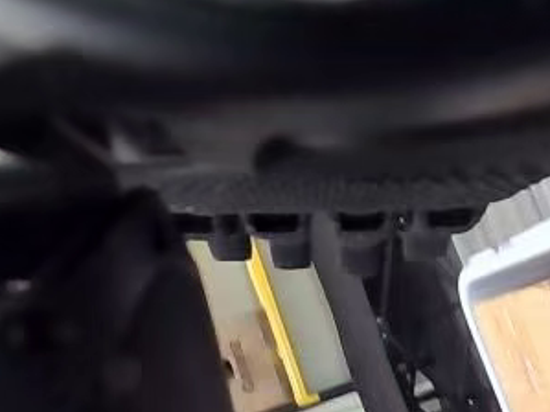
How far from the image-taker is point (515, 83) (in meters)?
0.054

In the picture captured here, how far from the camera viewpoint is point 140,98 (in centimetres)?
5.5

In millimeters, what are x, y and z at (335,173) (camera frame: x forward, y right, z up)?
(68, 7, 4)

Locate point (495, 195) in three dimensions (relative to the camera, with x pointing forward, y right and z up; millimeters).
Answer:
(78, 30, 1)

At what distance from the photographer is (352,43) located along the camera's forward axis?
5.2 cm

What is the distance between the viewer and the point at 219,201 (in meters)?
0.078

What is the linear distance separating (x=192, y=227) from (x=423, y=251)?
49mm

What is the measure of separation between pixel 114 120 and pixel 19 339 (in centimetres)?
2.3

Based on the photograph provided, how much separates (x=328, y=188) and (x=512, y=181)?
0.075 ft

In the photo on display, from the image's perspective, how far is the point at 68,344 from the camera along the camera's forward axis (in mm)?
52

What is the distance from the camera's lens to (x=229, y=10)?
0.051 meters

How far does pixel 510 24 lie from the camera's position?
5.0 centimetres

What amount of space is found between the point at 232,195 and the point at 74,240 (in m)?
0.024

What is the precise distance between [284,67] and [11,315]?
34mm

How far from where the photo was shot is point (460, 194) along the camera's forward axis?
7.5 centimetres

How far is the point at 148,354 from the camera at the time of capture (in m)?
0.059

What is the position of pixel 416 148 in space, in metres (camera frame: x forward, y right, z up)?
(0.063, 0.016, 0.006)
